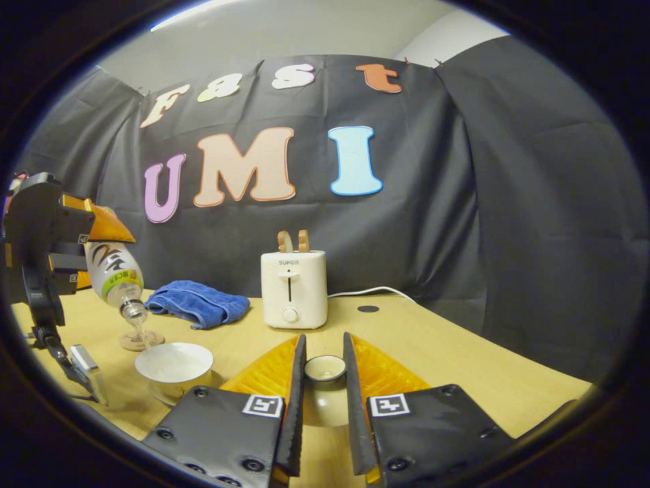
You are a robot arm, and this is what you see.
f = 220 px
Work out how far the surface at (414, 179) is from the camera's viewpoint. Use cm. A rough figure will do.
About 63 cm
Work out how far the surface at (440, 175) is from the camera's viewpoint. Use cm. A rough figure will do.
About 62 cm
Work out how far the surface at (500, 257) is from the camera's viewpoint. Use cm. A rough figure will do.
About 49 cm
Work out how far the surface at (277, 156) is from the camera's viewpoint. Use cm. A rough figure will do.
About 71 cm
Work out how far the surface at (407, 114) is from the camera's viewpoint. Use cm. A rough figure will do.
About 68 cm
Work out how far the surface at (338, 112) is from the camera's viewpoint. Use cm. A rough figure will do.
About 72 cm
